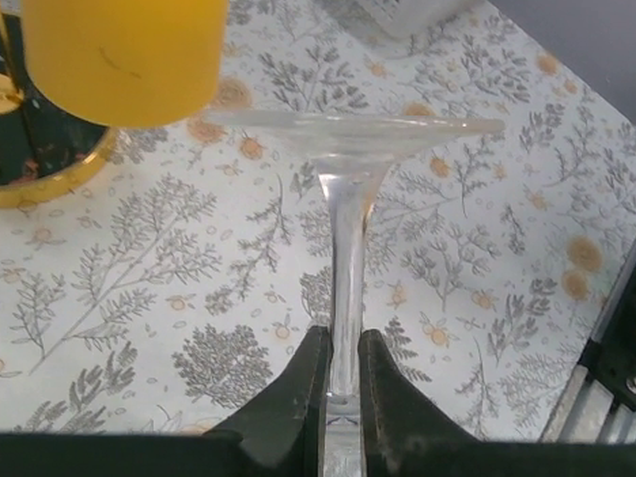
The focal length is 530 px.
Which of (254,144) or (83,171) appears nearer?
(83,171)

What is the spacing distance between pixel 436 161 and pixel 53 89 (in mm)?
342

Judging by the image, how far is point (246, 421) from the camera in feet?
0.27

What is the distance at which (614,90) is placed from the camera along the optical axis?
677 mm

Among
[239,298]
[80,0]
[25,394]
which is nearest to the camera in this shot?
[80,0]

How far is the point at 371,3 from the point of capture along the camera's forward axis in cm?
53.8

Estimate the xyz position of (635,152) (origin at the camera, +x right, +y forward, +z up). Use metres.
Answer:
(0.368, 0.594, 0.100)

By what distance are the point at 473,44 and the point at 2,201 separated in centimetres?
49.0

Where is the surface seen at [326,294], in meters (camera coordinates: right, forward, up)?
(0.007, 0.390, -0.041)

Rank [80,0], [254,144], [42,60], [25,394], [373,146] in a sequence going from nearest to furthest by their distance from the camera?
[373,146] < [80,0] < [42,60] < [25,394] < [254,144]

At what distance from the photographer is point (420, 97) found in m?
0.53

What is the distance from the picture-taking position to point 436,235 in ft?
1.47

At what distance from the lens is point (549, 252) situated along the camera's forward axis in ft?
1.56

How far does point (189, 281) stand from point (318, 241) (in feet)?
0.34

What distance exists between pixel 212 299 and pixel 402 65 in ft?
1.05

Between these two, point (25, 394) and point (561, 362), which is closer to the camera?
point (25, 394)

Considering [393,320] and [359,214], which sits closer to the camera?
[359,214]

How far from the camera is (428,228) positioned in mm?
448

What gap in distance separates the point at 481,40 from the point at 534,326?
348 mm

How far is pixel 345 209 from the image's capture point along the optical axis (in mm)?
127

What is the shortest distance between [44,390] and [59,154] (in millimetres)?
153

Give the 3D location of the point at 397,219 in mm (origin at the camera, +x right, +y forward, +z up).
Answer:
(67, 443, 16)

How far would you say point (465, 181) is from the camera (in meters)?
0.49
